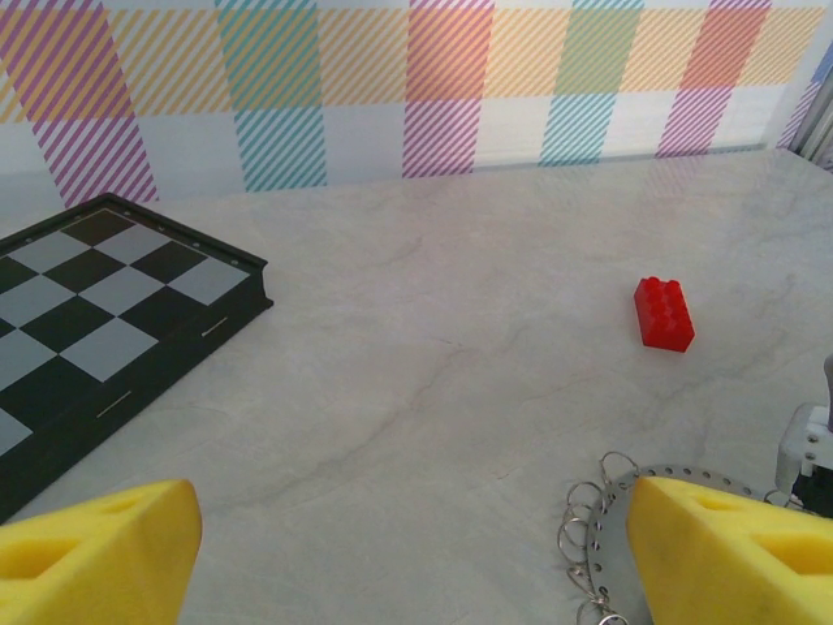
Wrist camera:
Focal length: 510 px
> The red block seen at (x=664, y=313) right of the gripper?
yes
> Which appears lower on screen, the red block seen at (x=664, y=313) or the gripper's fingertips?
the gripper's fingertips
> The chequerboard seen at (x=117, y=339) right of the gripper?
no
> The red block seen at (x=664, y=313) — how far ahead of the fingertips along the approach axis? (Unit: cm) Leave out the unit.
28.4
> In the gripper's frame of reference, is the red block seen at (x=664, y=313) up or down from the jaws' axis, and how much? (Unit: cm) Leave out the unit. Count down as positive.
9.9
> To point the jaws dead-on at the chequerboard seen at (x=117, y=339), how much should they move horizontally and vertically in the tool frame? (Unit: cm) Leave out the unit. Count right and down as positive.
[-18.0, 7.8]
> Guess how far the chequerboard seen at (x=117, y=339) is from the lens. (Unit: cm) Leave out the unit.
31.2
